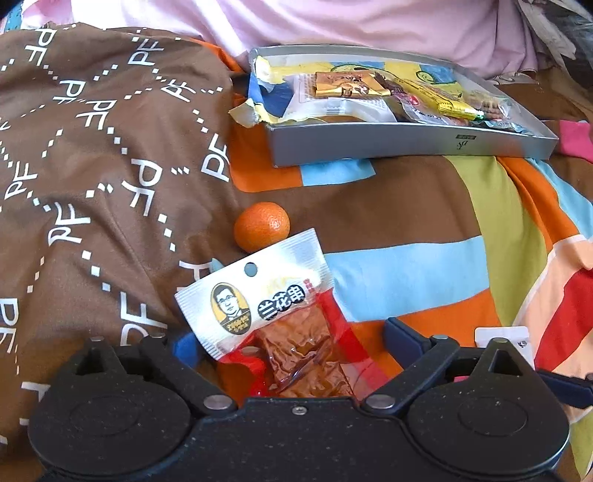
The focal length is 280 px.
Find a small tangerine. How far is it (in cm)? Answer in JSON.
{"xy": [261, 225], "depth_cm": 16.3}
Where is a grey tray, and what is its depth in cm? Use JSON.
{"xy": [407, 145], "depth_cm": 19.5}
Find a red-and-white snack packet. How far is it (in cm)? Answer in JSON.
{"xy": [258, 307], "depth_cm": 13.1}
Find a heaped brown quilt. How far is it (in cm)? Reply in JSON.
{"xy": [92, 147], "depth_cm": 12.6}
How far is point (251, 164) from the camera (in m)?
0.20
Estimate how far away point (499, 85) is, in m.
0.31
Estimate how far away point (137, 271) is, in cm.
12.0
